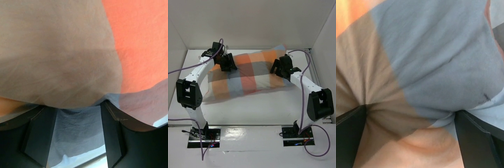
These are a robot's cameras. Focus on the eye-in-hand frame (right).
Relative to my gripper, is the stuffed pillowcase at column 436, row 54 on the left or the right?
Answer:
right
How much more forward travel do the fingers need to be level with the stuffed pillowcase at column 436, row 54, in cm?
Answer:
2.2
